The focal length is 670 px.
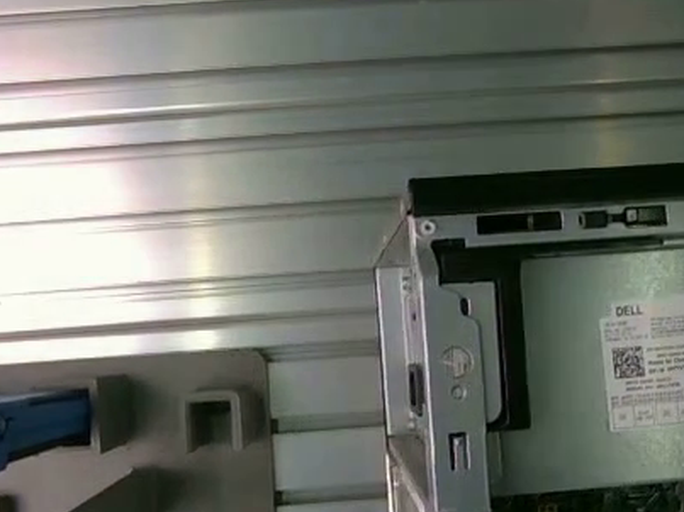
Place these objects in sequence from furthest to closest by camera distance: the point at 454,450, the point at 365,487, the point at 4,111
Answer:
the point at 4,111, the point at 365,487, the point at 454,450

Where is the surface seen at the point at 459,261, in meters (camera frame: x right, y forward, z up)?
(0.036, 0.207, -0.002)

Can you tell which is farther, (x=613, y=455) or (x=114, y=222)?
(x=114, y=222)

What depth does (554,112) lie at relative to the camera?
0.391 m

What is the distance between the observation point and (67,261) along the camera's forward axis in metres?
0.376

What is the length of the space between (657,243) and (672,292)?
0.69 inches

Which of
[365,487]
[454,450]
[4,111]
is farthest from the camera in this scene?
[4,111]

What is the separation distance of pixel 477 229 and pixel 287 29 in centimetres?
23.3

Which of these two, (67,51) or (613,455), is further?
(67,51)

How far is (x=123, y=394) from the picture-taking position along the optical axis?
0.356 meters

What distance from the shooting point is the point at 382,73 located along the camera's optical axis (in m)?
0.393

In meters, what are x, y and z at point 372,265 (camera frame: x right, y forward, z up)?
(0.017, 0.378, -0.006)

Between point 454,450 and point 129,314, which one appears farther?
point 129,314

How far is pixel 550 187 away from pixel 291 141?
0.668 ft

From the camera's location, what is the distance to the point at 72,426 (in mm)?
306

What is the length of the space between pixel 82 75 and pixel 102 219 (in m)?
0.084

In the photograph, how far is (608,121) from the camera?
15.40 inches

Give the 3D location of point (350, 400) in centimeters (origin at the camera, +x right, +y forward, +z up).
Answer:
(0.5, 36.9, -8.1)

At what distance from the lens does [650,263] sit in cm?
21.9

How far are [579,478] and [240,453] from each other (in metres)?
0.202

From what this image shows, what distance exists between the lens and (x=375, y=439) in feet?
1.200

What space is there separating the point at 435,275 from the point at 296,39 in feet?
0.776

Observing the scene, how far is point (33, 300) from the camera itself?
37.4 centimetres
